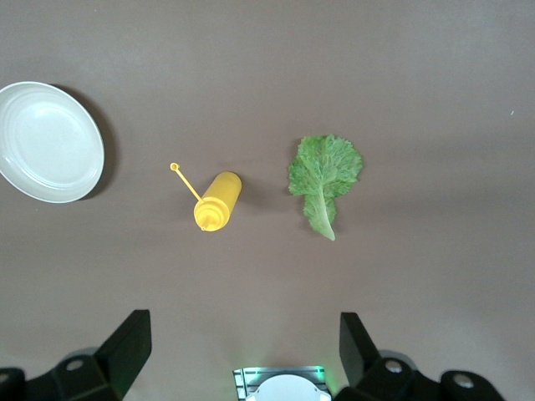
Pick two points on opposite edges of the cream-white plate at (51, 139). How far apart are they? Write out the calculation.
Physical size: about 19.6 cm
Opposite edges: (52, 86), (52, 202)
Size in pixels = 202 - 86 = 116 px
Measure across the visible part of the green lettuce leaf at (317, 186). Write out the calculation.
Physical size: about 13.8 cm
Opposite edges: (306, 216), (337, 137)
Size in pixels = sqrt((337 - 306)^2 + (216 - 137)^2) = 85 px
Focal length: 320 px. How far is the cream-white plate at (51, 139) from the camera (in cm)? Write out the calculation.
Depth = focal length * physical size / size in pixels = 320 * 19.6 / 116 = 54.1 cm
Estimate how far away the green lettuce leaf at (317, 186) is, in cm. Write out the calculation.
Depth = focal length * physical size / size in pixels = 320 * 13.8 / 85 = 52.0 cm
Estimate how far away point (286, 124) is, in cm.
52.0
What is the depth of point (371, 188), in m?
0.549
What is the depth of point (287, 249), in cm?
59.5
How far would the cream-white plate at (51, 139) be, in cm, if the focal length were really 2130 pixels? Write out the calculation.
Depth = focal length * physical size / size in pixels = 2130 * 19.6 / 116 = 359.9 cm
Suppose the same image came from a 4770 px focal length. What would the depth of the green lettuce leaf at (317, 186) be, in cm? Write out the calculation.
Depth = focal length * physical size / size in pixels = 4770 * 13.8 / 85 = 774.4 cm
